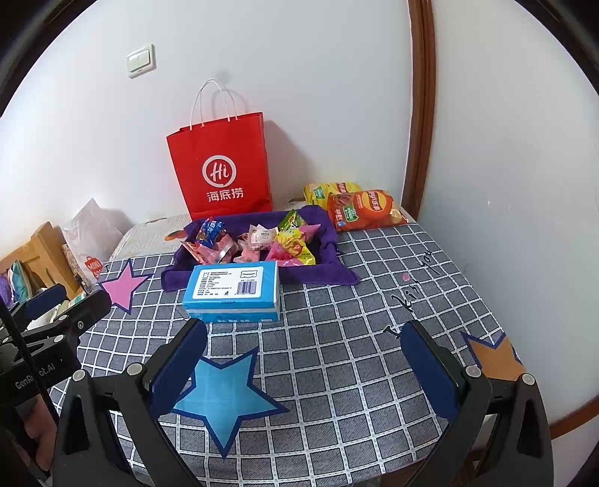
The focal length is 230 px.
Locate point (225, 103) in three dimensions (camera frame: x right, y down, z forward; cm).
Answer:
(-20.7, -40.2, 49.1)

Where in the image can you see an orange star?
(494, 356)

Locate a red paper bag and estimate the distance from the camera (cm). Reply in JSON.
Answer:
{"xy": [221, 165], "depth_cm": 48.6}

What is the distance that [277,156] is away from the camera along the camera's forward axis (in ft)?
2.023

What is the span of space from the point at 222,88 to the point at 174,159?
22.9 centimetres

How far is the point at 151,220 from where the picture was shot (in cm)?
65.9

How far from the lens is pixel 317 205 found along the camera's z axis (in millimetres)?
561

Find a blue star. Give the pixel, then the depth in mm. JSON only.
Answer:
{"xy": [225, 397], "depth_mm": 259}

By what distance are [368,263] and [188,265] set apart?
1.259 ft

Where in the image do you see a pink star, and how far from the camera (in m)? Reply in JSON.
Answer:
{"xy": [122, 285], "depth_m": 0.429}

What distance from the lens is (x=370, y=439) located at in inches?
8.35

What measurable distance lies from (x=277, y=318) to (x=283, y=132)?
0.493 m

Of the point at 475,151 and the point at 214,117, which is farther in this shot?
the point at 214,117

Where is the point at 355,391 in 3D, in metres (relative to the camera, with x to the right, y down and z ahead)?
(0.068, 0.183, 0.265)

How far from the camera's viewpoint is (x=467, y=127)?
41.4 centimetres

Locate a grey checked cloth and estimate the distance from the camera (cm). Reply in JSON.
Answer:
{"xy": [356, 318], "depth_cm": 36.1}

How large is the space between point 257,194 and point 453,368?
21.82 inches

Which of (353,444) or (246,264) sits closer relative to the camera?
(353,444)

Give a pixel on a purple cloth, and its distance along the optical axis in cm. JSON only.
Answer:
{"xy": [333, 274], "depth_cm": 41.0}

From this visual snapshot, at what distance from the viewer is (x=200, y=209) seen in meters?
0.560

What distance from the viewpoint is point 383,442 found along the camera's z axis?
205mm

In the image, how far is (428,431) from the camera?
0.202 metres

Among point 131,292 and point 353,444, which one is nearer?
point 353,444
